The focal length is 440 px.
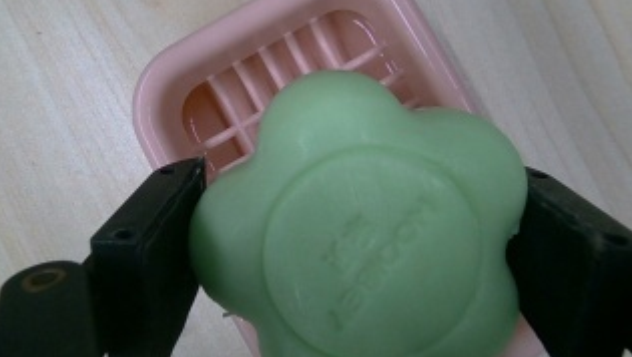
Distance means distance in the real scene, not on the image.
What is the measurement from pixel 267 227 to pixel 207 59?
6.7 centimetres

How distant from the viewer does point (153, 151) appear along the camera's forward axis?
0.389 ft

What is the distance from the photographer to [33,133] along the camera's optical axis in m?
0.15

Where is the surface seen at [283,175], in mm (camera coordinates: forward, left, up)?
(72, 5, 1)

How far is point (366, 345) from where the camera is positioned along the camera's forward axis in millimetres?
74

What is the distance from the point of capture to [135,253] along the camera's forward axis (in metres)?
0.06

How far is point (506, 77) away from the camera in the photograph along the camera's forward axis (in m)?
0.15

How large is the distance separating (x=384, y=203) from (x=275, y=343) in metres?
0.03

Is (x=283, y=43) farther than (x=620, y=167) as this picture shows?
No

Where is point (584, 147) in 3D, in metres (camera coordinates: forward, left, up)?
(0.151, -0.092, 0.011)

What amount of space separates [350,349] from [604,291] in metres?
0.04

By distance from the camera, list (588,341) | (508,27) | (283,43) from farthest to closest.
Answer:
(508,27)
(283,43)
(588,341)

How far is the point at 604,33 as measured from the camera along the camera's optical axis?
0.485 feet

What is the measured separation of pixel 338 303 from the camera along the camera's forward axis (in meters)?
0.07

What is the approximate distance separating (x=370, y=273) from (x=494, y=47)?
11.1 centimetres

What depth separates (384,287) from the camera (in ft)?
0.24

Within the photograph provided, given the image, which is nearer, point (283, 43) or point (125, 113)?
point (283, 43)

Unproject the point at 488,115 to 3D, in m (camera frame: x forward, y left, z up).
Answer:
(0.150, -0.059, 0.022)

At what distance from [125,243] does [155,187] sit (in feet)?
0.06

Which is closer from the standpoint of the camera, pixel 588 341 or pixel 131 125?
pixel 588 341

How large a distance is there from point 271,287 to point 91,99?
0.383 ft

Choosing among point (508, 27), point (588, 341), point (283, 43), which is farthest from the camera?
point (508, 27)

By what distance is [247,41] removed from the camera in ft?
0.39
